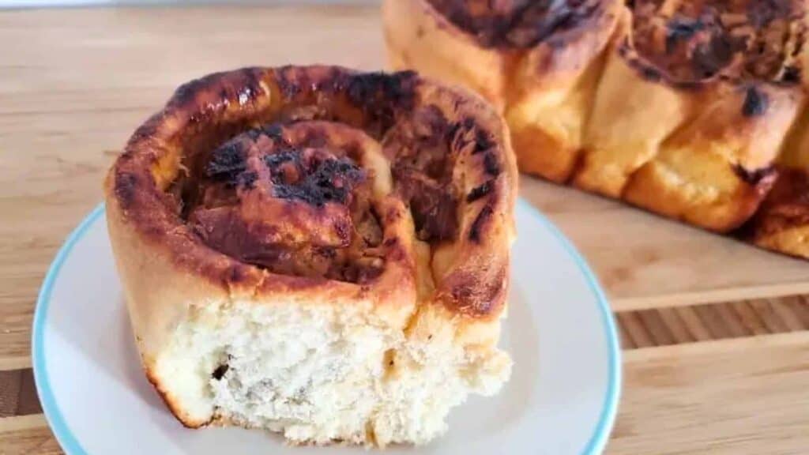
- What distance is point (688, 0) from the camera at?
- 41.7 centimetres.
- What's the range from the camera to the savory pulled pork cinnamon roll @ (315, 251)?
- 31.2 centimetres.
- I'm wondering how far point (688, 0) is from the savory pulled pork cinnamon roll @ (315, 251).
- 16.1 centimetres.
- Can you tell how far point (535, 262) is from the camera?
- 36.5 centimetres.
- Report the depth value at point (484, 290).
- 30.7 centimetres.
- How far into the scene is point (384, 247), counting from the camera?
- 31.7 centimetres.
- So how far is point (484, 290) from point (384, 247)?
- 2.5 centimetres.
